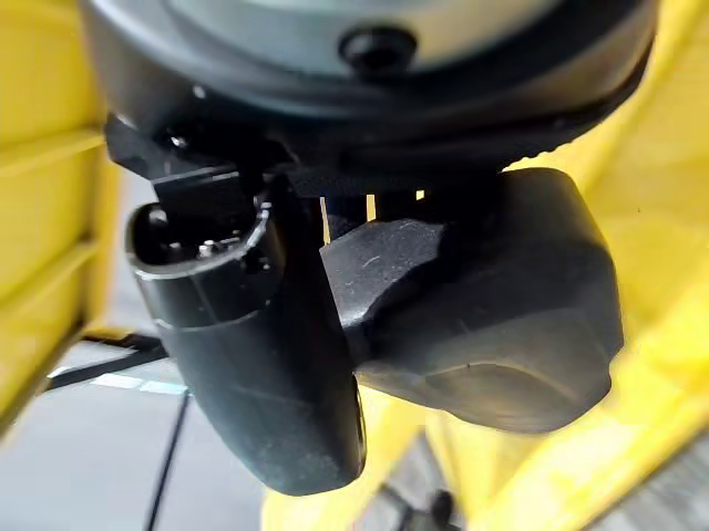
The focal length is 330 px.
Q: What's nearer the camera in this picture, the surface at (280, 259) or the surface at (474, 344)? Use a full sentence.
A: Checking the surface at (280, 259) against the surface at (474, 344), the one with less depth is the surface at (280, 259).
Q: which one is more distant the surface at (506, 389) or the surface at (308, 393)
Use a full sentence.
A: Between the surface at (506, 389) and the surface at (308, 393), the object deeper in the scene is the surface at (506, 389).
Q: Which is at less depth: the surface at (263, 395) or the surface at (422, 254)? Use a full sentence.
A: Of the two, the surface at (263, 395) and the surface at (422, 254), the one nearest the camera is the surface at (263, 395).
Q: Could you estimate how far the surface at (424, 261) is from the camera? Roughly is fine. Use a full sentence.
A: From where the picture was taken, the surface at (424, 261) is about 9 cm away.
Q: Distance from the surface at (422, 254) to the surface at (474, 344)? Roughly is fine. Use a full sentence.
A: A straight line from the surface at (474, 344) to the surface at (422, 254) would be 3 cm long.
